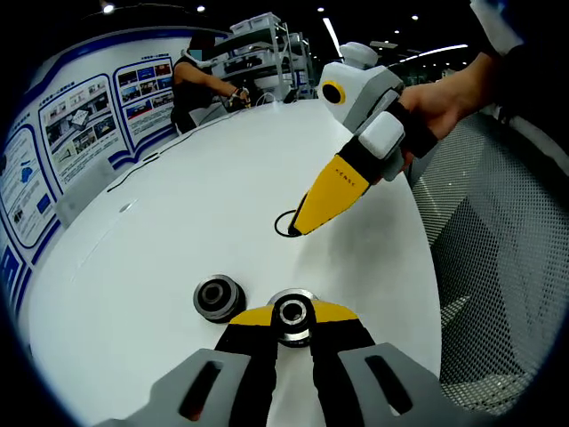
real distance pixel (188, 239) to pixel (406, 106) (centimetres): 28.3
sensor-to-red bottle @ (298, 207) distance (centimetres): not in view
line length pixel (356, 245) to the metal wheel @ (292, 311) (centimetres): 9.5
